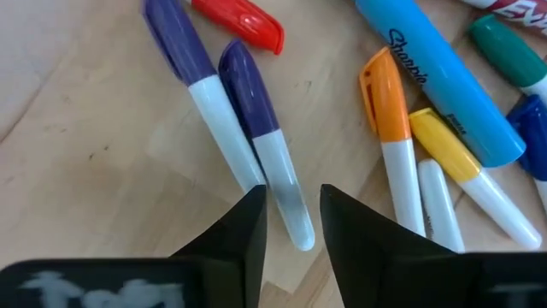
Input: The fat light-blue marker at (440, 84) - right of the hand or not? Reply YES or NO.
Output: YES.
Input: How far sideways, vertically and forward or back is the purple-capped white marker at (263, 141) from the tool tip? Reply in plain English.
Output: Head 1.4 centimetres left, 2.2 centimetres up and 0.8 centimetres forward.
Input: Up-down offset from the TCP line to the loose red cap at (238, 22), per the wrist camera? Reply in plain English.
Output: I'd say 6.5 centimetres up.
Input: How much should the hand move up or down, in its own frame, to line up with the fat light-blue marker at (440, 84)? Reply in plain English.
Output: 4.3 centimetres up in the wrist view.
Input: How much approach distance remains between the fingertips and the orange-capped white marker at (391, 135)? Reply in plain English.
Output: Close to 1.3 centimetres.
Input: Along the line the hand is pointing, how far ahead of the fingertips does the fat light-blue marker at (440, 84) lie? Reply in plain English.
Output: Estimated 1.7 centimetres.
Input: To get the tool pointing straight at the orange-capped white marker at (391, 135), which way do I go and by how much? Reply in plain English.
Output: Move the gripper 3.8 centimetres right and 2.3 centimetres up.
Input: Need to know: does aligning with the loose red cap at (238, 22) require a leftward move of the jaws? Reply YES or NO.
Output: YES.
